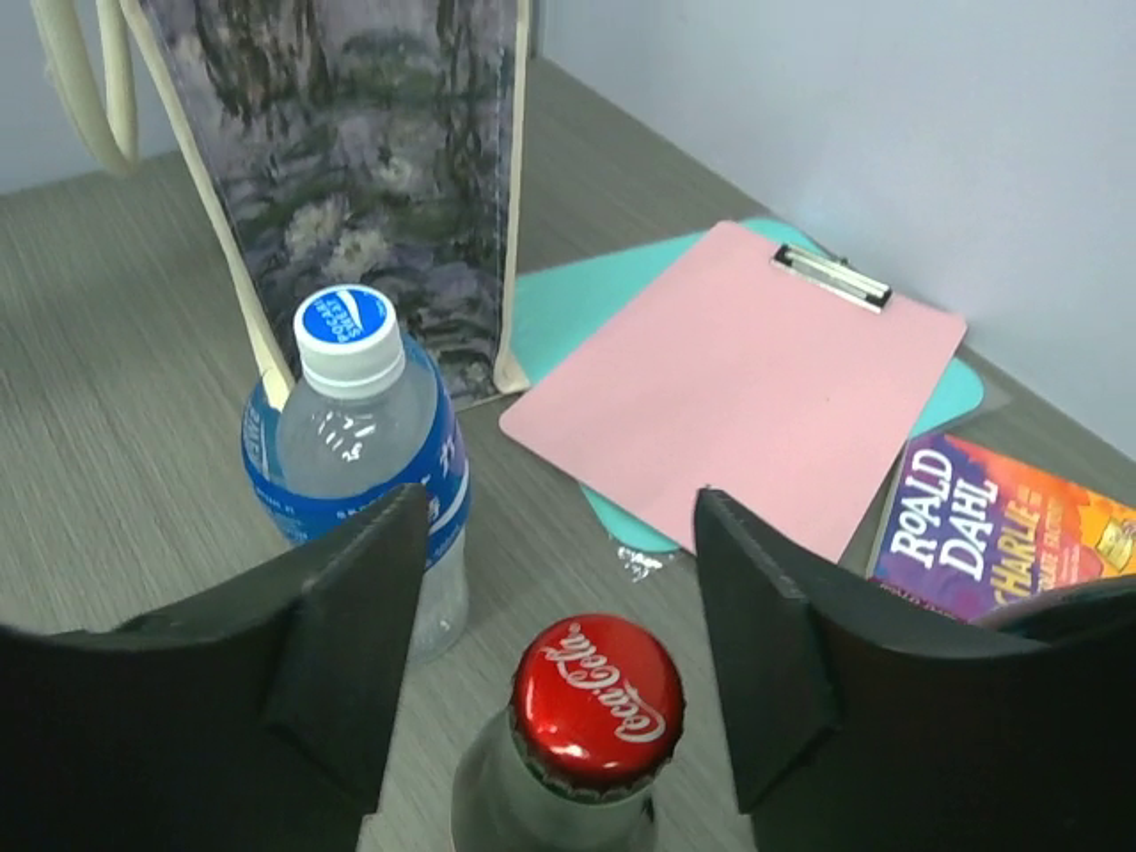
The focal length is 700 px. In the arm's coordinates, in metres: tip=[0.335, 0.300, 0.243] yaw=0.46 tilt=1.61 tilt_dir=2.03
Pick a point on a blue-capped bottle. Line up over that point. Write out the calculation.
Blue-capped bottle: pixel (368, 425)
Going straight down, the gripper lands at: (515, 791)
Offset right in the picture ≈ -0.056 m
Offset up in the picture ≈ 0.058 m
Picture right, in the arm's axes = (cos(yaw), sin(yaw)) = (cos(0.46), sin(0.46)) = (0.896, 0.444)
Picture up, in the arm's axes = (-sin(yaw), cos(yaw)) = (-0.444, 0.896)
Move = offset right × picture right + offset up × picture up = -0.056 × (0.896, 0.444) + 0.058 × (-0.444, 0.896) = (-0.076, 0.027) m
Goal = tip + move = (0.335, 0.300) + (-0.076, 0.027) = (0.259, 0.327) m
Length of the move = √((-0.076)² + 0.027²) = 0.081 m
Lined up before the move (within 0.02 m)? 0.081 ≥ 0.02, so no
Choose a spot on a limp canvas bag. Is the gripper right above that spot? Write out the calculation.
Limp canvas bag: pixel (348, 128)
Going straight down, the gripper lands at: (515, 791)
Offset right in the picture ≈ -0.096 m
Offset up in the picture ≈ 0.223 m
Picture right, in the arm's axes = (cos(yaw), sin(yaw)) = (cos(0.46), sin(0.46)) = (0.896, 0.444)
Picture up, in the arm's axes = (-sin(yaw), cos(yaw)) = (-0.444, 0.896)
Move = offset right × picture right + offset up × picture up = -0.096 × (0.896, 0.444) + 0.223 × (-0.444, 0.896) = (-0.185, 0.157) m
Goal = tip + move = (0.335, 0.300) + (-0.185, 0.157) = (0.150, 0.457) m
Length of the move = √((-0.185)² + 0.157²) = 0.243 m
Lined up (within 0.02 m)? 0.243 ≥ 0.02, so no
